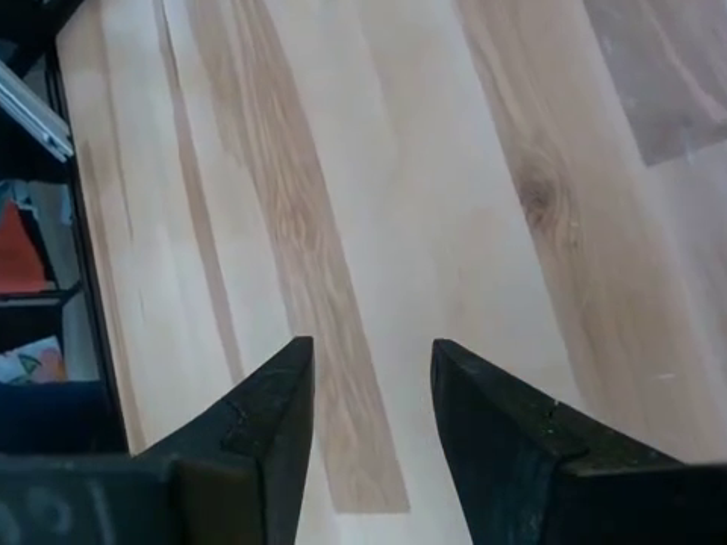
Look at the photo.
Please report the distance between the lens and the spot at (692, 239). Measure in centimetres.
16.9 centimetres
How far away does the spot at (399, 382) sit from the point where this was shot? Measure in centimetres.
23.1 centimetres
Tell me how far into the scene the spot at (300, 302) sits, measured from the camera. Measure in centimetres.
26.3 centimetres
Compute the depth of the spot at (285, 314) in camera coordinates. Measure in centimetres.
26.9 centimetres
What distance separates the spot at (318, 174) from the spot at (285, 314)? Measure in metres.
0.078 metres
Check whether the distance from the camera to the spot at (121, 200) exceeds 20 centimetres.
yes
